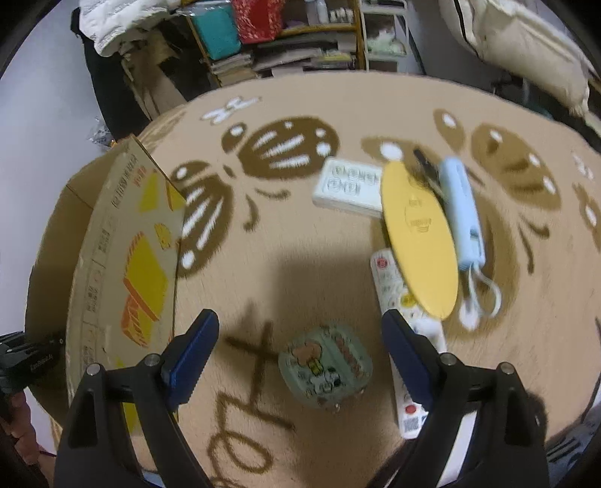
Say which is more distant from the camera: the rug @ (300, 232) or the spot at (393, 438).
The rug @ (300, 232) is the farther one.

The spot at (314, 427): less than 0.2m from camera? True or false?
True.

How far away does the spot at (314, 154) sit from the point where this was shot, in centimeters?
I'd say 24cm.

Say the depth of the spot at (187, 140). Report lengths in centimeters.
I'd say 31cm.

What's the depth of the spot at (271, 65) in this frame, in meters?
Maybe 0.80m.

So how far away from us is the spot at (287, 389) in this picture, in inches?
Maybe 6in.

